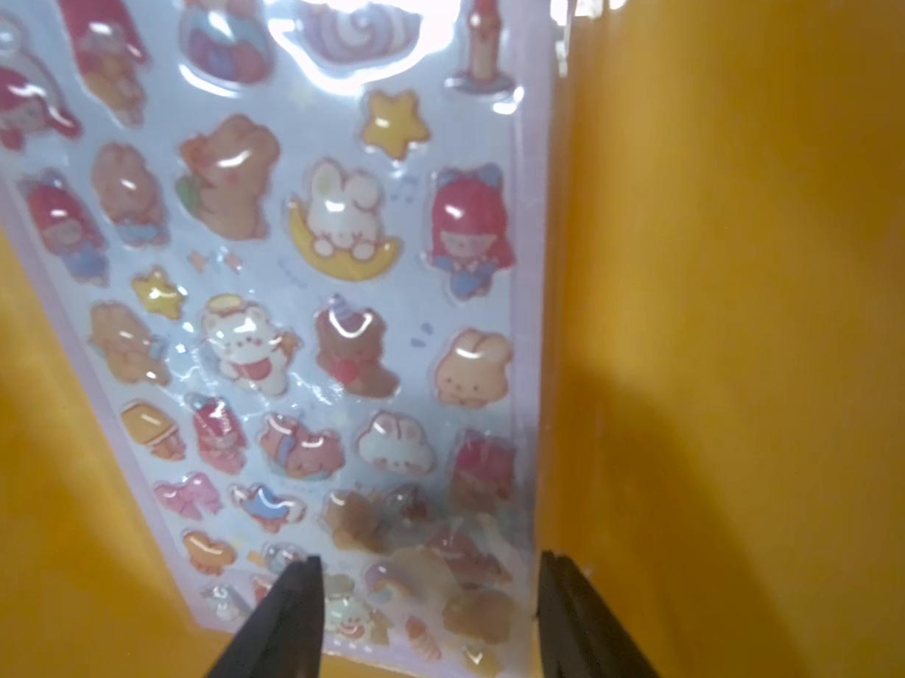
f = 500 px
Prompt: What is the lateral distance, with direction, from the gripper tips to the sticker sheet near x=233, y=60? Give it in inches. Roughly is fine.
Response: I'd say 1 in to the left.

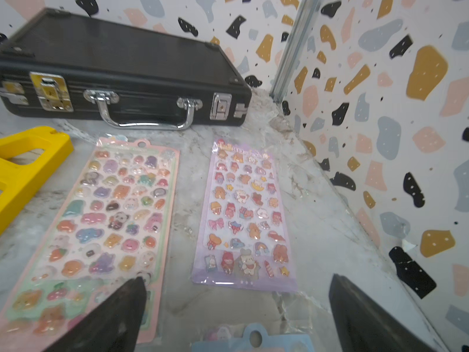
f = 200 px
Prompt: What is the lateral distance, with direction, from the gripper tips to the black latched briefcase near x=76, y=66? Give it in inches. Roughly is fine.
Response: I'd say 7 in to the left.

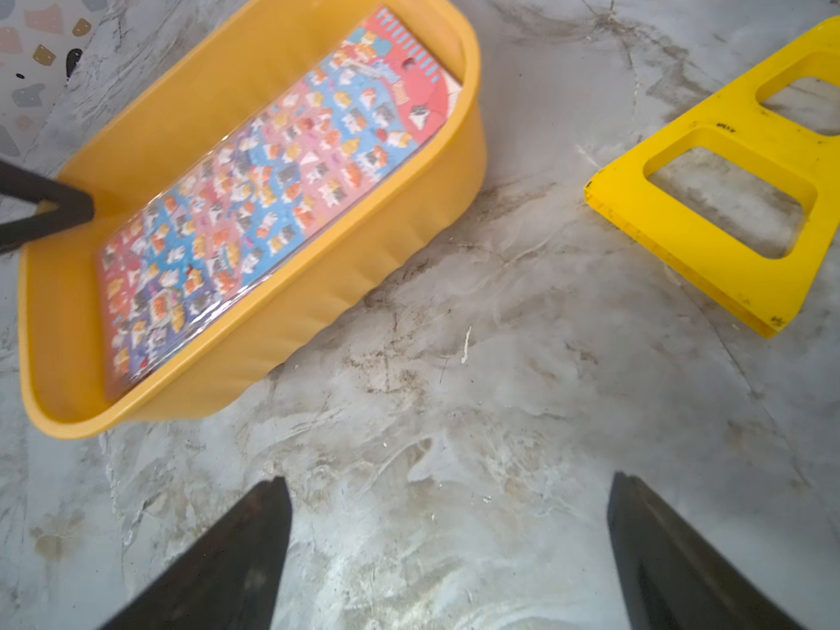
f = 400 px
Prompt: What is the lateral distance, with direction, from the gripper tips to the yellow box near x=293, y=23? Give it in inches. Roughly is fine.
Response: I'd say 4 in to the left.

